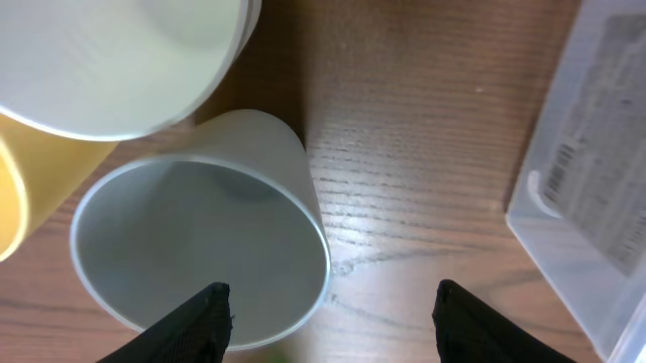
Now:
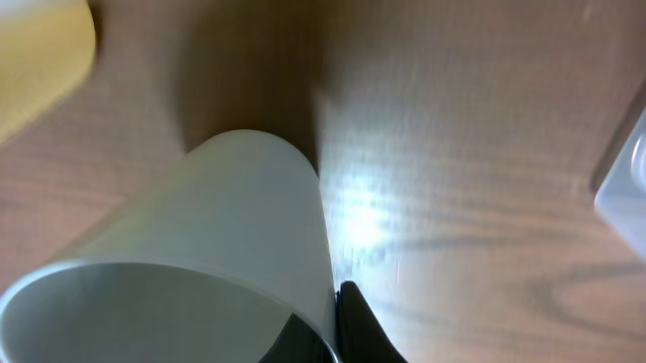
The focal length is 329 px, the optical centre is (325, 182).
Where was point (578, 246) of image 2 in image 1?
[503, 256]
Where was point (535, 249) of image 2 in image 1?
[470, 259]
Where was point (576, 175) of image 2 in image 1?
[492, 201]
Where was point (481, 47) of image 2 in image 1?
[412, 113]
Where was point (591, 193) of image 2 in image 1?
[504, 213]
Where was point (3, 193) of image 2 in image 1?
[46, 220]
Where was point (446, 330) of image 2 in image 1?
[408, 332]
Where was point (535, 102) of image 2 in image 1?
[454, 149]
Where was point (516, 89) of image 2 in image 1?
[439, 140]
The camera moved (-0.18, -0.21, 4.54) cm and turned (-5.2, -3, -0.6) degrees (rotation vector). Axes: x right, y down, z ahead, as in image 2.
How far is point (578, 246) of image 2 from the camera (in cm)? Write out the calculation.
In image 1: (503, 256)
Lens distortion: small
Corrected for the turn = (503, 256) rotated by (5.2, 3, 0.6) degrees = (522, 229)
Disparity in x = 522 - 578 = -56 px
Pixels from centre = 522 - 325 = 197 px
Depth = (focal length * move right - pixels from centre * move ahead) / disparity = (329 * (-0.18) - 197 * 4.54) / (-56) = (-59.22 - 894.38) / (-56) = -953.6 / (-56) = 17.0 cm
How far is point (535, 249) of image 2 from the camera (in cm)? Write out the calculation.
In image 1: (470, 259)
Lens distortion: small
Corrected for the turn = (470, 259) rotated by (5.2, 3, 0.6) degrees = (488, 231)
Disparity in x = 488 - 535 = -47 px
Pixels from centre = 488 - 325 = 163 px
Depth = (focal length * move right - pixels from centre * move ahead) / disparity = (329 * (-0.18) - 163 * 4.54) / (-47) = (-59.22 - 740.02) / (-47) = -799.24 / (-47) = 17.0 cm
